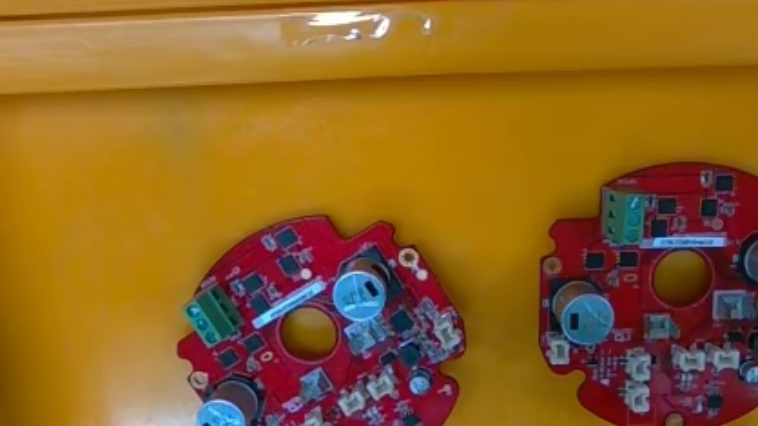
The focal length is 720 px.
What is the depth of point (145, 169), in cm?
22.3
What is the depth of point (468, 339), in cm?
24.2
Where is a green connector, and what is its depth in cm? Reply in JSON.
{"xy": [213, 318], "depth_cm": 22.4}
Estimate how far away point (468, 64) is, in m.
0.15
